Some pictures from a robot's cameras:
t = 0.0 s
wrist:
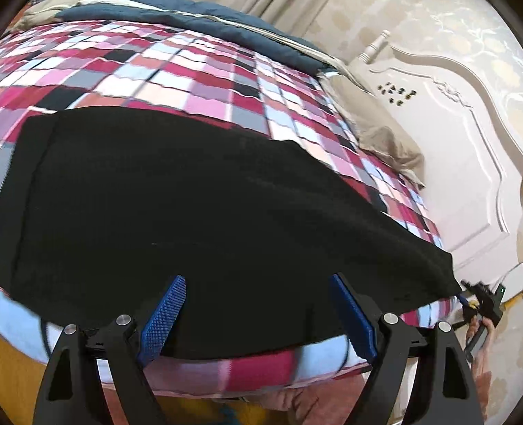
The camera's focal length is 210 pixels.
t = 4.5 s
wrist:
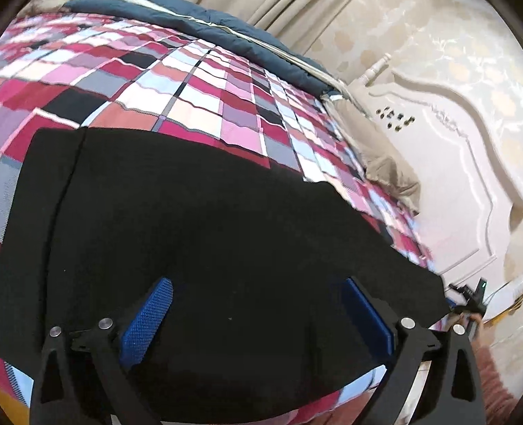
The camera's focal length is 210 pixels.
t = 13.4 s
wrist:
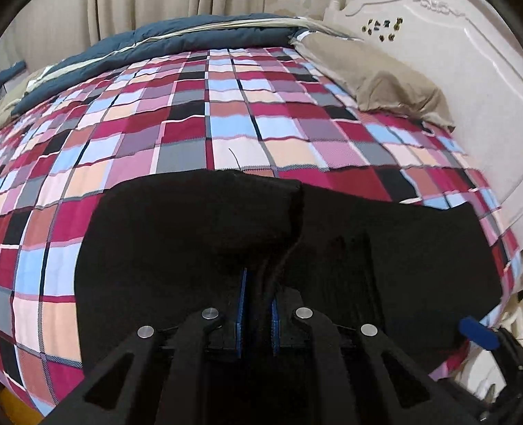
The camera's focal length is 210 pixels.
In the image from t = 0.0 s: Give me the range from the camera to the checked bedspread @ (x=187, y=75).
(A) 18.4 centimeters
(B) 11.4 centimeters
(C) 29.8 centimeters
C
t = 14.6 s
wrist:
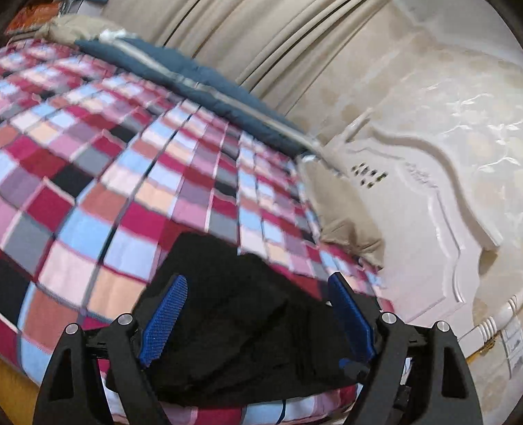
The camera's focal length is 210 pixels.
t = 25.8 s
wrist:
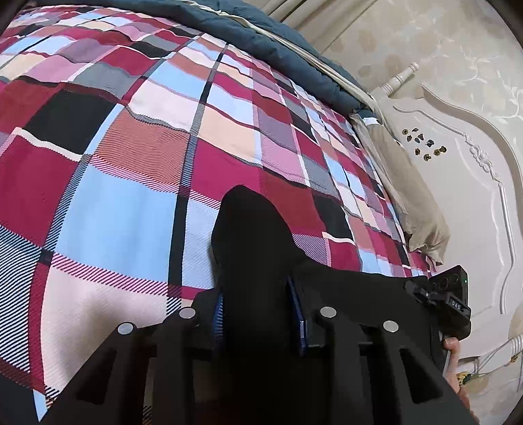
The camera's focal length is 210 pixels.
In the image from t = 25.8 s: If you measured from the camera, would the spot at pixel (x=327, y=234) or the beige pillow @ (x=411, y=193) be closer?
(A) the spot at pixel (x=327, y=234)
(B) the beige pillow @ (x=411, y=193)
A
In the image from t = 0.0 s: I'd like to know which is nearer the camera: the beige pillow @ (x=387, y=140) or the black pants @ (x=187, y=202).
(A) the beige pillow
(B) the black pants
B
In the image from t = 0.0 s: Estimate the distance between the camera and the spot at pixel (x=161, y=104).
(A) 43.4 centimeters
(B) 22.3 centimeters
B
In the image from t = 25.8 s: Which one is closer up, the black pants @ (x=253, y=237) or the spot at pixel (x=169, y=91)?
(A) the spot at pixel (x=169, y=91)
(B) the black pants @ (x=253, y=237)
B
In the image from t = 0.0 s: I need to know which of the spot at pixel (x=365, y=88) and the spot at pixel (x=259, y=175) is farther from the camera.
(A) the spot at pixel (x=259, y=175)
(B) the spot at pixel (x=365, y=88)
B
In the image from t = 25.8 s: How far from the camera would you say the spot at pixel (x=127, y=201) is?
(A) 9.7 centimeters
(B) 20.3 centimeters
A
